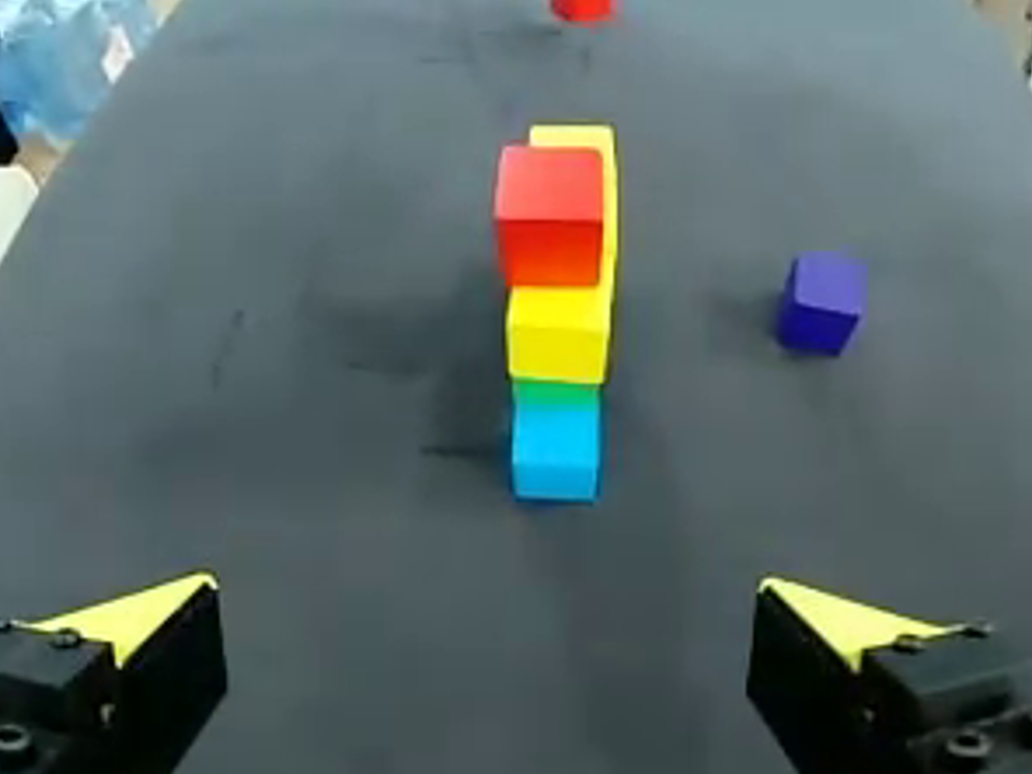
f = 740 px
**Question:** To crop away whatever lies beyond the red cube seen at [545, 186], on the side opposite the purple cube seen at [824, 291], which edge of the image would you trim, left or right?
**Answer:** left

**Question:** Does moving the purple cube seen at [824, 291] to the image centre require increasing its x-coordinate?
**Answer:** no

